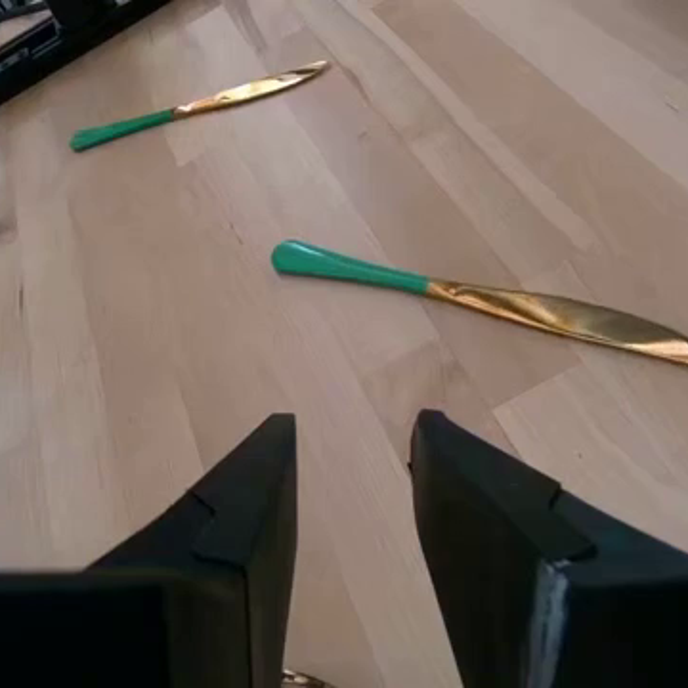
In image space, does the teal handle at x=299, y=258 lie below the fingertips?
No.
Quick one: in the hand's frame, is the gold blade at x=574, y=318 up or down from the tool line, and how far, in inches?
You'd move 1.4 inches down.
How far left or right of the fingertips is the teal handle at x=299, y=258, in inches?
Close to 0.3 inches left.
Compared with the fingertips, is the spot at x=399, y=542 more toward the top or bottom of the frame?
The spot at x=399, y=542 is nearer the bottom of the frame than the fingertips.
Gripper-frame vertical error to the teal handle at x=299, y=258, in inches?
Shift 1.0 inches down.
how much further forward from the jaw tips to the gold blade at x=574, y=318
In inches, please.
7.1 inches in the pointing direction.
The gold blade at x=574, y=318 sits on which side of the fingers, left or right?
I'm going with right.
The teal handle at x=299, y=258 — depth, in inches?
It's about 14.4 inches away.
